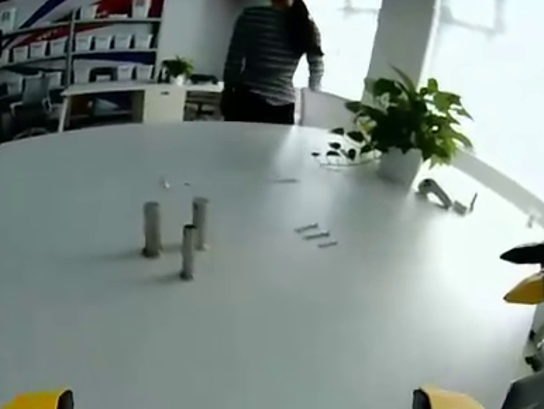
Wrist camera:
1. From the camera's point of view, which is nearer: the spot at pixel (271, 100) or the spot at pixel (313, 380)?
Closer: the spot at pixel (313, 380)
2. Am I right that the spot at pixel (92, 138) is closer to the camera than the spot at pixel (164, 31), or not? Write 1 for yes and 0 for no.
1
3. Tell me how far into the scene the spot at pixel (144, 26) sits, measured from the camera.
418.9 centimetres, roughly.
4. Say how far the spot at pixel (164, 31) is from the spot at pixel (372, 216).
They're about 527.9 centimetres apart.
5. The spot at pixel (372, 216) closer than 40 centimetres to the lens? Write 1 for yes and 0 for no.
0
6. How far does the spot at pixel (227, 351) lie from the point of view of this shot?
23.8 centimetres, roughly.
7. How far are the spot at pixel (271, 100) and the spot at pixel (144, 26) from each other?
429.5 centimetres
